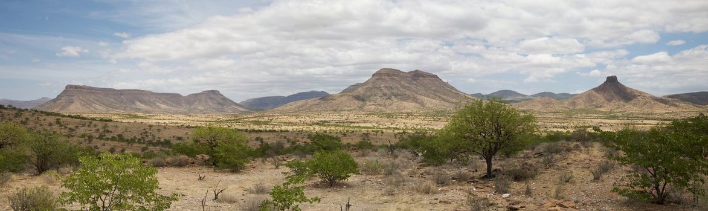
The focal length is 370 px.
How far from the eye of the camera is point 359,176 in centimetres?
2189

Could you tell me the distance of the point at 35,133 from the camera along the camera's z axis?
22.7 m

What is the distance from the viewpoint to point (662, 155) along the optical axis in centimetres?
1123

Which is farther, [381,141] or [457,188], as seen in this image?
[381,141]

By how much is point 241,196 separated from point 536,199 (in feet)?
38.9

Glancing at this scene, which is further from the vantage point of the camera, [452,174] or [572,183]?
[452,174]

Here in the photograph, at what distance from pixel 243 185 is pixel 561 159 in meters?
17.6

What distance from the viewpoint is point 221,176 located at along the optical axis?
21967 millimetres

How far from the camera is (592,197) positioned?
13058 mm

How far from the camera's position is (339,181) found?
19.6 m

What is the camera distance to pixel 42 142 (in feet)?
68.7

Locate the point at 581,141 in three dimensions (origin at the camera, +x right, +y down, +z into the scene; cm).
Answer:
(1678, 268, 2748)

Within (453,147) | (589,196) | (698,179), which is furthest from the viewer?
(453,147)

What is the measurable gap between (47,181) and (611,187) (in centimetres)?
2477

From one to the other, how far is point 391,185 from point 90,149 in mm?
23842

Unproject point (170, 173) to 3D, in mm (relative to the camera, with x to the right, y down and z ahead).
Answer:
(-11244, 4139, 22780)

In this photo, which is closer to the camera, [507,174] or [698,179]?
[698,179]

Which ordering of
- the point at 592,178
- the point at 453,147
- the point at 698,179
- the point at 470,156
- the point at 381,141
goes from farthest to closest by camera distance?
the point at 381,141
the point at 470,156
the point at 453,147
the point at 592,178
the point at 698,179

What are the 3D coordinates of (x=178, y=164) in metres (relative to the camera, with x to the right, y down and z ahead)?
(-12.09, 4.04, 25.67)

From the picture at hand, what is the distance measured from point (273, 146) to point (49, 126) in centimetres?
2969

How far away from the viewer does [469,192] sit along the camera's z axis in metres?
15.5

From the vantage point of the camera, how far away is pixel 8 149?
21517 mm

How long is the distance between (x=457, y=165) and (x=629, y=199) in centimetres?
1173
